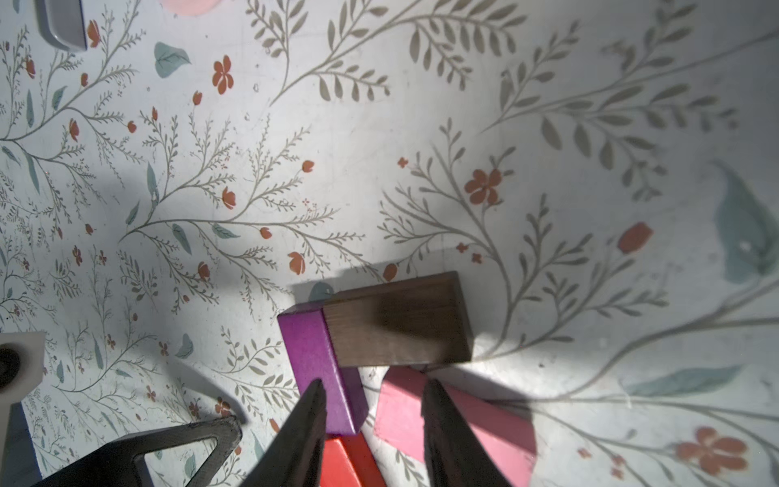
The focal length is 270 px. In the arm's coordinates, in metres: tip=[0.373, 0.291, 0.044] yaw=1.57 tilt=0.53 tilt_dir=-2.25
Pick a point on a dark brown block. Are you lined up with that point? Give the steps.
Dark brown block: pixel (393, 323)
Going straight down, the gripper lands at: (398, 364)
Offset right in the picture ≈ -0.002 m
Offset up in the picture ≈ 0.016 m
Picture right, in the arm's axes = (cos(yaw), sin(yaw)) = (cos(1.57), sin(1.57)) = (0.001, 1.000)
Picture up, in the arm's axes = (-sin(yaw), cos(yaw)) = (-1.000, 0.001)
Move = offset right · picture right + offset up · picture up = -0.002 · (0.001, 1.000) + 0.016 · (-1.000, 0.001) = (-0.016, -0.002) m
Goal = tip + move = (0.373, 0.291) + (-0.016, -0.002) = (0.357, 0.289) m
Length of the move = √((-0.016)² + (-0.002)²) = 0.016 m
Lined up (within 0.02 m)? 0.016 < 0.02, so yes
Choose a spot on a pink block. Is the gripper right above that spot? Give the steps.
Pink block: pixel (504, 433)
Going straight down, the gripper lands at: (398, 364)
Offset right in the picture ≈ 0.041 m
Offset up in the picture ≈ -0.018 m
Picture right, in the arm's axes = (cos(yaw), sin(yaw)) = (cos(1.57), sin(1.57)) = (0.001, 1.000)
Picture up, in the arm's axes = (-sin(yaw), cos(yaw)) = (-1.000, 0.001)
Move = offset right · picture right + offset up · picture up = 0.041 · (0.001, 1.000) + (-0.018) · (-1.000, 0.001) = (0.018, 0.041) m
Goal = tip + move = (0.373, 0.291) + (0.018, 0.041) = (0.391, 0.332) m
Length of the move = √(0.018² + 0.041²) = 0.045 m
Lined up (within 0.02 m)? 0.045 ≥ 0.02, so no
